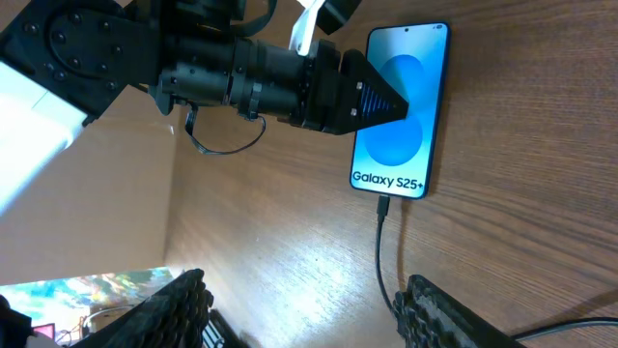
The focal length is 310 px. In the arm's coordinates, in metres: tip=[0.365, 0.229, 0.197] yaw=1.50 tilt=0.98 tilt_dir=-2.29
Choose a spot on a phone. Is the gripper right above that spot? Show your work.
Phone: at (408, 47)
Going straight down, the gripper lands at: (522, 239)
Offset right in the picture ≈ -0.078 m
Offset up in the picture ≈ 0.170 m
Picture right, in the arm's axes = (cos(yaw), sin(yaw)) = (cos(1.50), sin(1.50)) = (0.071, 0.997)
Picture up, in the arm's axes = (-sin(yaw), cos(yaw)) = (-0.997, 0.071)
Move = offset right × picture right + offset up × picture up = -0.078 × (0.071, 0.997) + 0.170 × (-0.997, 0.071) = (-0.175, -0.066) m
New position = tip + move = (0.365, 0.229) + (-0.175, -0.066) = (0.190, 0.163) m
Distance to move = √((-0.175)² + (-0.066)²) = 0.187 m
Lined up (within 0.02 m)? 0.187 ≥ 0.02, so no
